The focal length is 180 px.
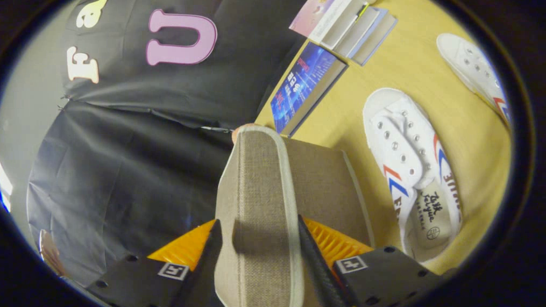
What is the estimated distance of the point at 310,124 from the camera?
1.326 ft

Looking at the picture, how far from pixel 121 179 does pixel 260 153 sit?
0.773 metres

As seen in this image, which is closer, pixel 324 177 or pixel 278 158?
pixel 278 158

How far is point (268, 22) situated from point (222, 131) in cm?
64.9

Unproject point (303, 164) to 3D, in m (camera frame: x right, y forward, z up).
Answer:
(0.037, 0.207, -0.015)

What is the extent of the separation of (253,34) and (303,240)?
70.6cm

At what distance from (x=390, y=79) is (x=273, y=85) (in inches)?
23.28

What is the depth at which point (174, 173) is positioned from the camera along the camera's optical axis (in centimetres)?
68.1

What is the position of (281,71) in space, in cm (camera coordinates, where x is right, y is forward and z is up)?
(4.3, 67.3, 39.9)

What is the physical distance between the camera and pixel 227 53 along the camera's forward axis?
22.46 inches

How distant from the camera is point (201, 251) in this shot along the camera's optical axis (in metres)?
0.084

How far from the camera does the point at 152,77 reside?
1.940 ft

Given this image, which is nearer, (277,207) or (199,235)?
(199,235)

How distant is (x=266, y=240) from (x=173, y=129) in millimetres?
850

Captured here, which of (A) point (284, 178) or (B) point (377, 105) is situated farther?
(B) point (377, 105)

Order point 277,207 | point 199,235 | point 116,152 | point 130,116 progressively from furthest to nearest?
point 130,116 > point 116,152 > point 277,207 > point 199,235

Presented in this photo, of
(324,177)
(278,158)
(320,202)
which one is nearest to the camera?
(278,158)

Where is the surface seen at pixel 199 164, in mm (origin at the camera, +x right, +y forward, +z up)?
(-335, 755, -59)

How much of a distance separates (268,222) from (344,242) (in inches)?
2.26

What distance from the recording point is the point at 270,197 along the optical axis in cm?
13.6

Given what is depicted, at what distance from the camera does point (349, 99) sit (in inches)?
11.80

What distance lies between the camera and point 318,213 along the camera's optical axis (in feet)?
0.566

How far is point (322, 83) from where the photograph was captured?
0.338 metres
